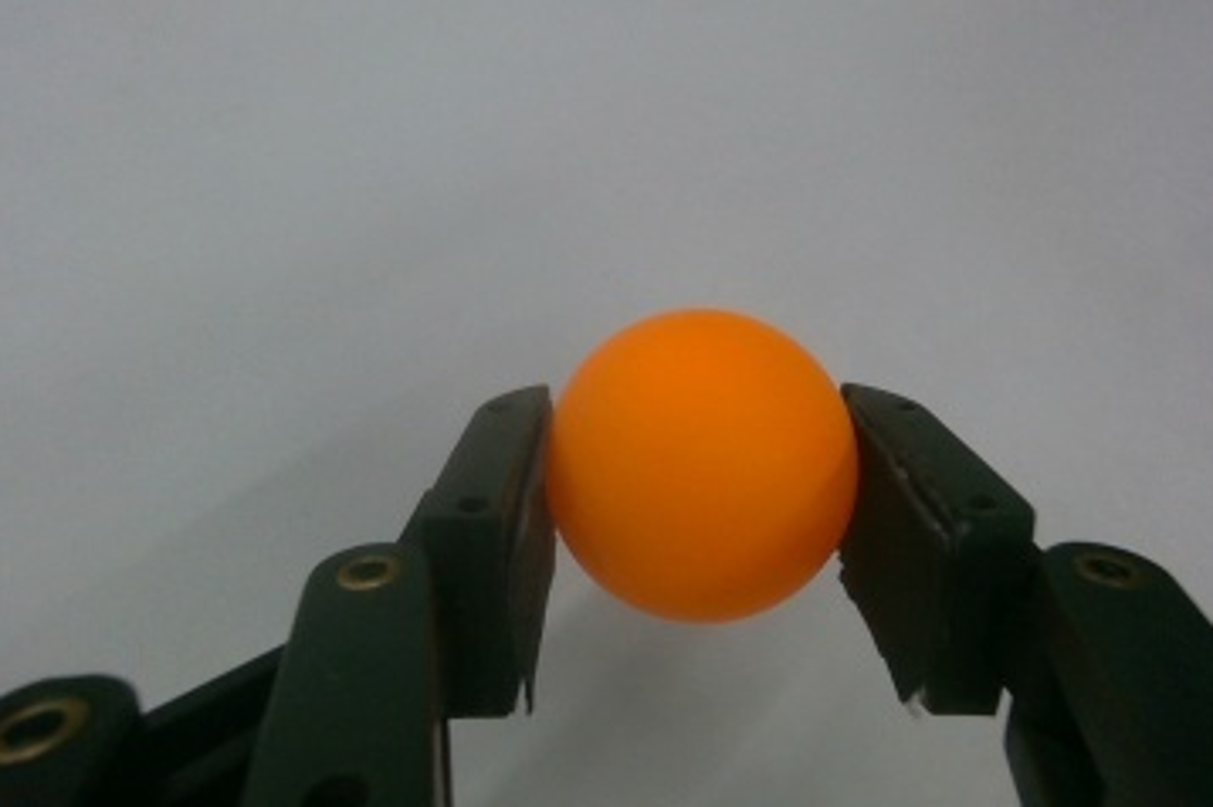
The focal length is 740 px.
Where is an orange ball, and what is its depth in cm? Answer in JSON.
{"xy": [699, 479], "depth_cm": 6.9}
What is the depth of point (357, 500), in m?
0.150
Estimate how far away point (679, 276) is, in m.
0.196
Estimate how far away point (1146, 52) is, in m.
0.303
